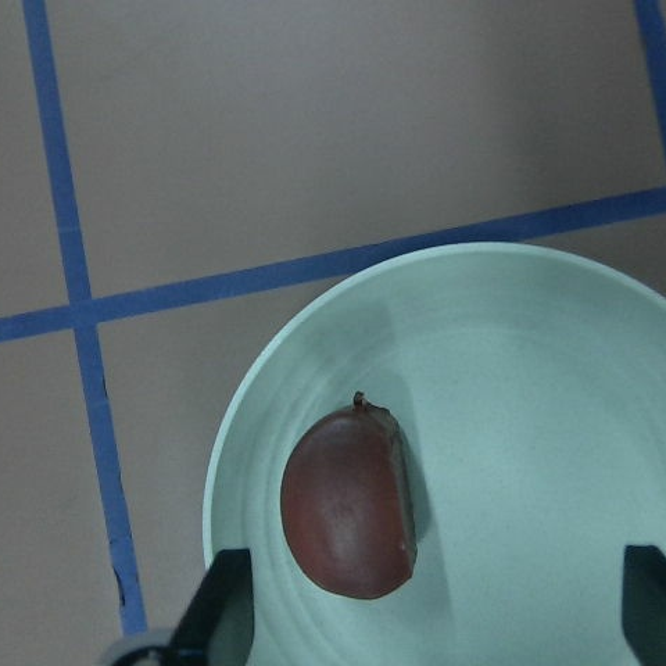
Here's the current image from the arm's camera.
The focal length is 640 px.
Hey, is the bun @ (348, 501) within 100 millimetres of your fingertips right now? Yes.
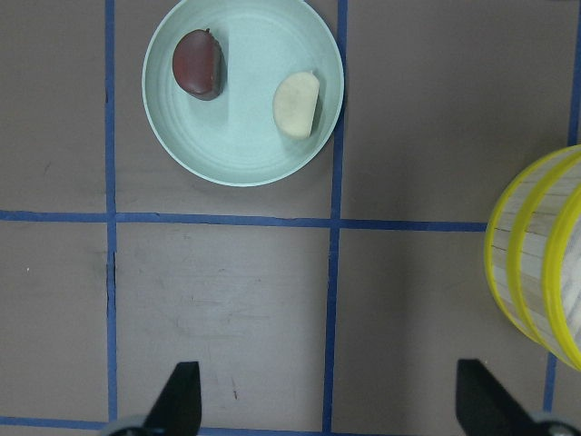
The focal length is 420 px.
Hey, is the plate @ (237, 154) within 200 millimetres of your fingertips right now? No.
